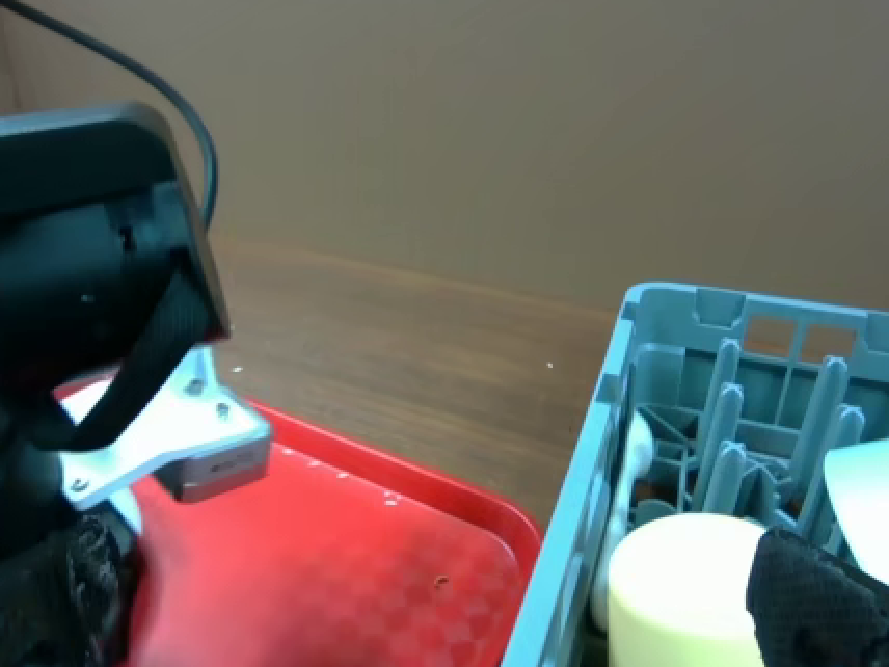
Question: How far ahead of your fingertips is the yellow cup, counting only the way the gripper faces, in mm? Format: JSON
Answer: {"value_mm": 60}

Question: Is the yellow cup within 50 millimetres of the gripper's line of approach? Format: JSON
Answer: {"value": false}

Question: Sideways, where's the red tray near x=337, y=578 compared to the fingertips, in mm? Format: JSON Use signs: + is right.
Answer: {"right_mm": -47}

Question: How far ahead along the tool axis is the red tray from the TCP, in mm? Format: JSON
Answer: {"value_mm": 176}

